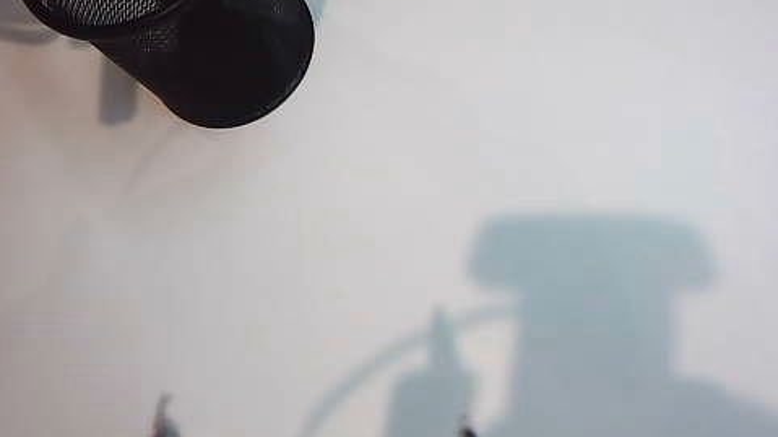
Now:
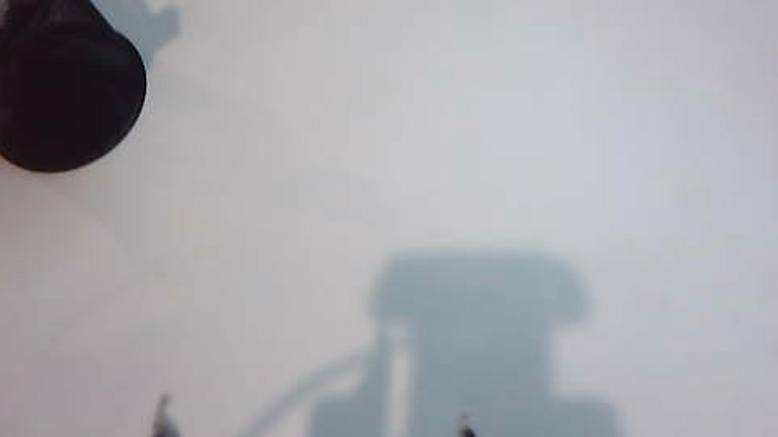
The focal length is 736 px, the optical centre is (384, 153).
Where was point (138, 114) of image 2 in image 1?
[304, 74]
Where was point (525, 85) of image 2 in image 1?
[748, 64]
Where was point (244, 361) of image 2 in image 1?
[402, 348]
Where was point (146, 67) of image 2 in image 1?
[315, 25]
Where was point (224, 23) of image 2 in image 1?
out of view
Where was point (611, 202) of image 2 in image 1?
out of view
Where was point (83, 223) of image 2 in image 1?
[244, 184]
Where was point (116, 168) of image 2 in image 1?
[279, 129]
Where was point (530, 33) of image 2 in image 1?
[757, 2]
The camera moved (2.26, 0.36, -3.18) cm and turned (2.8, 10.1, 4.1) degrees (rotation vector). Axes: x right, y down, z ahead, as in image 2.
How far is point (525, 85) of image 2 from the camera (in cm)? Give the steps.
Same point in image 1: (748, 64)
Lens distortion: small
Without the rotation = (748, 64) rotated by (-2.8, -10.1, -4.1) degrees = (591, 86)
Shift in x = 591 - 525 = 66 px
Pixels from centre = 591 - 384 = 207 px
Depth = (focal length * move right - pixels from centre * move ahead) / shift = (736 * 2.26 - 207 * (-3.18)) / 66 = (1663.36 - (-658.26)) / 66 = 2321.62 / 66 = 35.2 cm
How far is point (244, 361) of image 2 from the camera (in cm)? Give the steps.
Same point in image 1: (402, 348)
Lens distortion: small
Without the rotation = (402, 348) rotated by (-2.8, -10.1, -4.1) degrees = (286, 392)
Shift in x = 286 - 244 = 42 px
Pixels from centre = 286 - 384 = -98 px
Depth = (focal length * move right - pixels from centre * move ahead) / shift = (736 * 2.26 - (-98) * (-3.18)) / 42 = (1663.36 - 311.64) / 42 = 1351.72 / 42 = 32.2 cm
